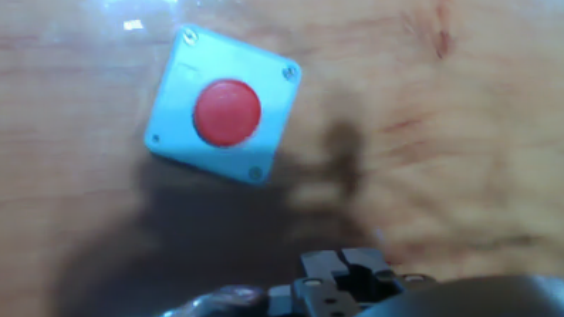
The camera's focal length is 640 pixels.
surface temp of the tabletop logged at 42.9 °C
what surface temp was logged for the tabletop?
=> The tabletop was logged at 42.9 °C.
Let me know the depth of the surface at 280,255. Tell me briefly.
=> That's 443 mm.
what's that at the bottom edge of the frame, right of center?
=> It's part of the robot's gripper.
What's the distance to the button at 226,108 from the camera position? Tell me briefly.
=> It's 329 mm away.
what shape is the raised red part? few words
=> Round, like a disc
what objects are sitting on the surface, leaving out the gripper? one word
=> Button
